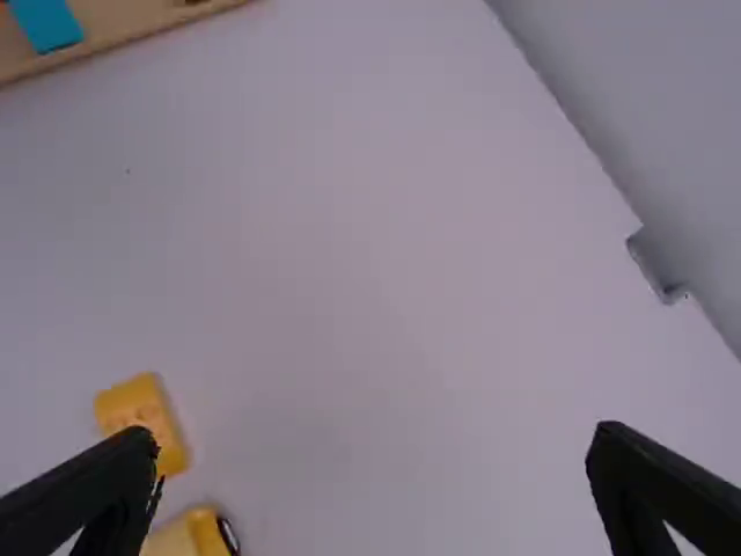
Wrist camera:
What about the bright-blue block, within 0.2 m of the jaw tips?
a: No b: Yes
a

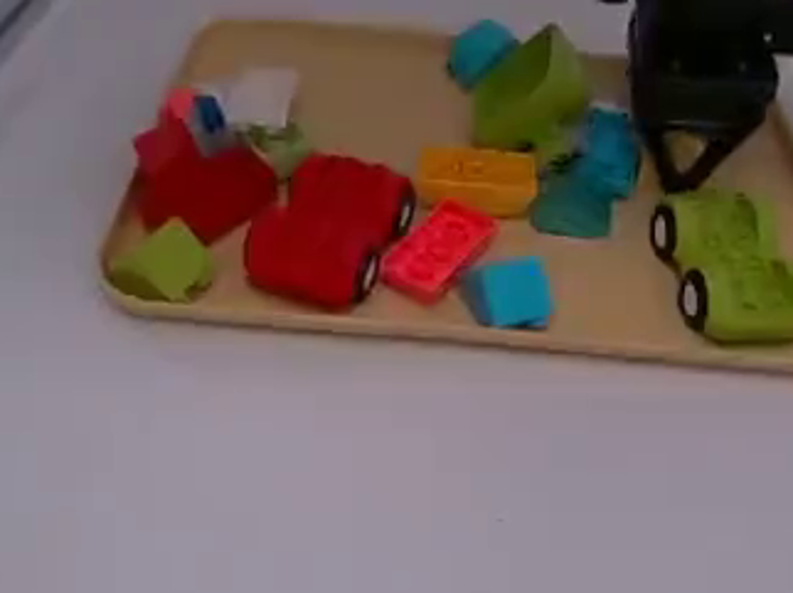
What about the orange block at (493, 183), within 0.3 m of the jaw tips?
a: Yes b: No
b

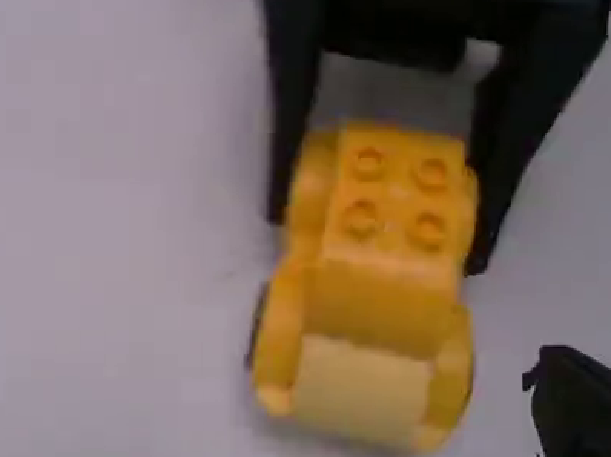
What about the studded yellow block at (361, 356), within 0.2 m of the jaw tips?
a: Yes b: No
a

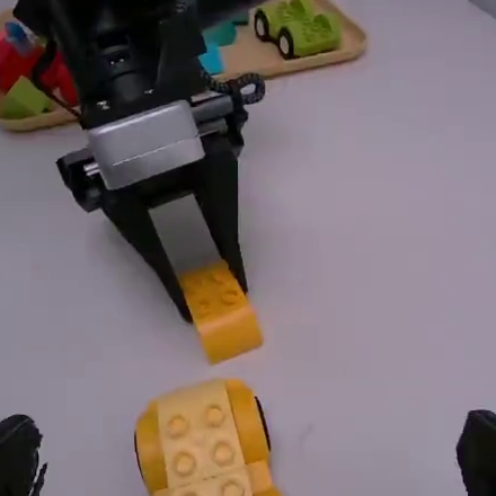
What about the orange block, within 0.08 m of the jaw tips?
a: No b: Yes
a

